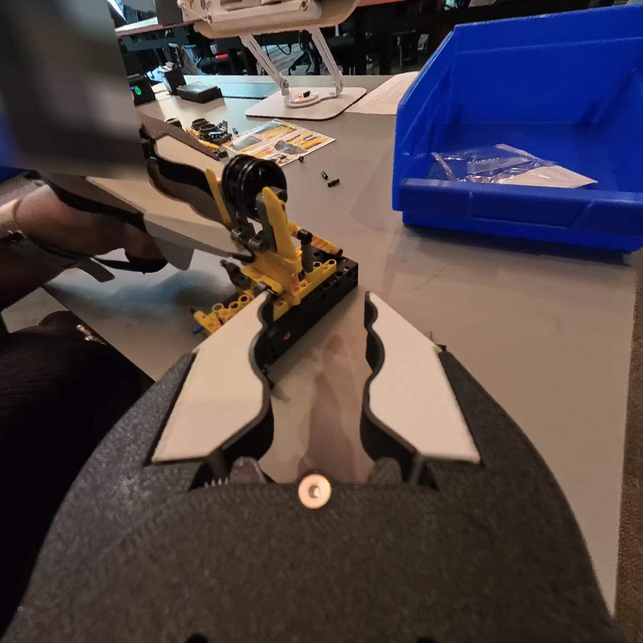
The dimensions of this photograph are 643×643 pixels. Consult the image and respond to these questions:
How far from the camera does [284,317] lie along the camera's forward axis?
189mm

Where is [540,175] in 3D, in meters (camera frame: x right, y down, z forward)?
(0.228, -0.152, 0.281)

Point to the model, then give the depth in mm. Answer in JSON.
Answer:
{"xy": [278, 236], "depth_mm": 151}

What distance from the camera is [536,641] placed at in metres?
0.037

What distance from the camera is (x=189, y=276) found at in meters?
0.280

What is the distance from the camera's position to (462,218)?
0.778 ft

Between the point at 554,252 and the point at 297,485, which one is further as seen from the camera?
the point at 554,252

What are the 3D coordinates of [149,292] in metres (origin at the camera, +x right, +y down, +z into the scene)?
(-0.173, -0.029, 0.272)

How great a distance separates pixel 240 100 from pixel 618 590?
2.949ft

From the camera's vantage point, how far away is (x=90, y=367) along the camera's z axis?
10.51 inches

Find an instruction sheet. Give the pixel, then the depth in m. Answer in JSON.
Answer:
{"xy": [278, 139], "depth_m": 0.468}

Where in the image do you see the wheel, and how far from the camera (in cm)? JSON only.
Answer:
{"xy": [254, 181], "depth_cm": 14.4}

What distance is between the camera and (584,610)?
4.2cm

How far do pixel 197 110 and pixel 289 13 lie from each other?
36.2 centimetres

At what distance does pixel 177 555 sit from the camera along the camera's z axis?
0.044 meters

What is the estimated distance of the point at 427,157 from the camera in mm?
313

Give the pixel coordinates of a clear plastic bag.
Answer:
[504,167]

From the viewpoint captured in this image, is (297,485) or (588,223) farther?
(588,223)

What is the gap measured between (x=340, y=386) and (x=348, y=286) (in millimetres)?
84

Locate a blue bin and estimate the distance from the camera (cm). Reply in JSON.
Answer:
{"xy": [521, 104], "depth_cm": 36.4}

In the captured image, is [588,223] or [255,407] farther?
[588,223]

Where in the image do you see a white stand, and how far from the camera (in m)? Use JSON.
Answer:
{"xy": [306, 100], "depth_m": 0.539}

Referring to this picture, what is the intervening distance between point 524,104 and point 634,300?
1.078 feet
